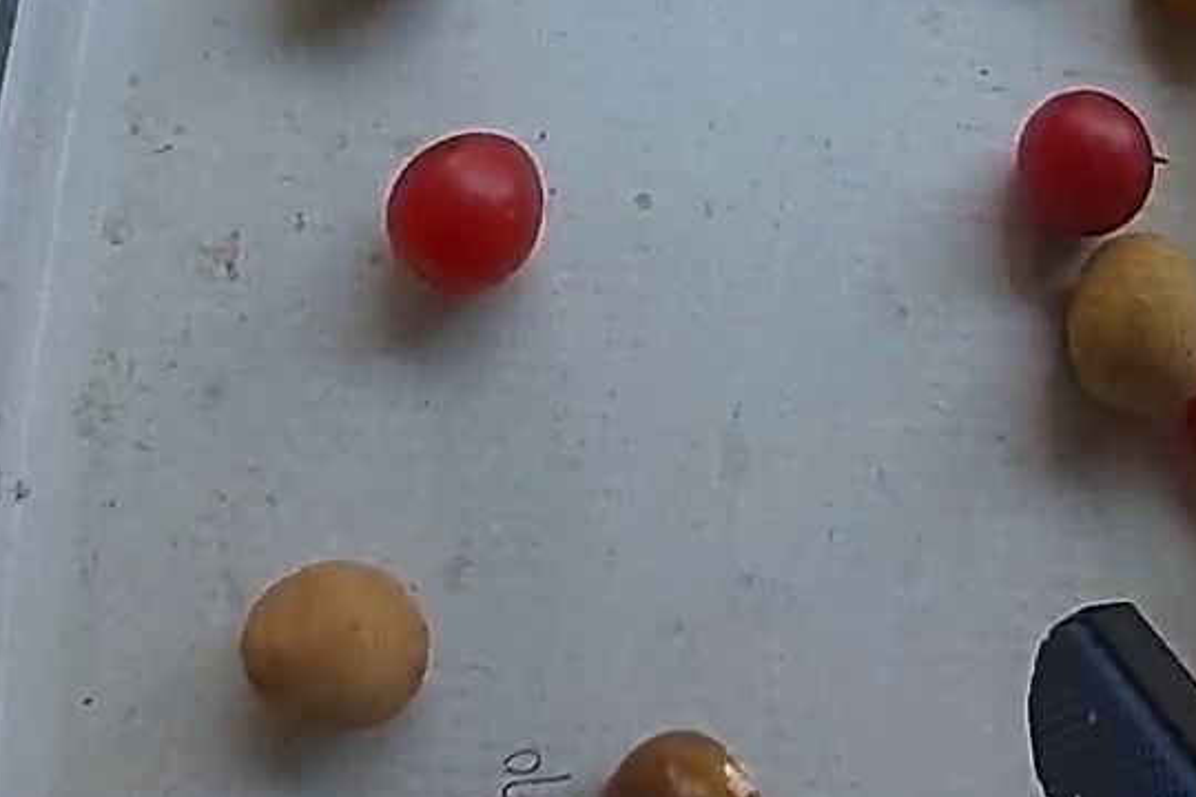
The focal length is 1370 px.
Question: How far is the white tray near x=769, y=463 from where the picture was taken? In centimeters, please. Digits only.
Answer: 20.1

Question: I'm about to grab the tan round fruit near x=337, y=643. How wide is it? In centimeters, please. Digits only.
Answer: 2.6

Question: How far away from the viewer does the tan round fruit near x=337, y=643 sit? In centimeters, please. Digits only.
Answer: 17.6

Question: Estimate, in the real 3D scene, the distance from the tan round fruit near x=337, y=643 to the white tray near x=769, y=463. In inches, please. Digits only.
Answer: 2.8

